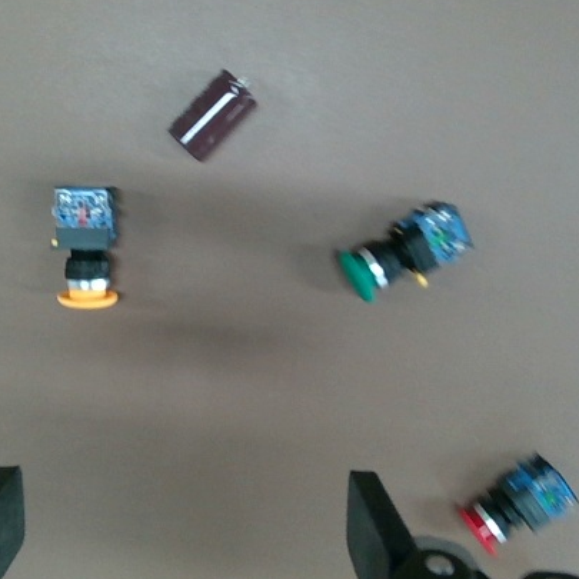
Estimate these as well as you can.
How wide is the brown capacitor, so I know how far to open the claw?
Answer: About 2.9 centimetres.
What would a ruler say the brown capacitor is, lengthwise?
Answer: About 5.3 centimetres.
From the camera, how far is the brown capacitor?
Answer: About 33.2 centimetres.
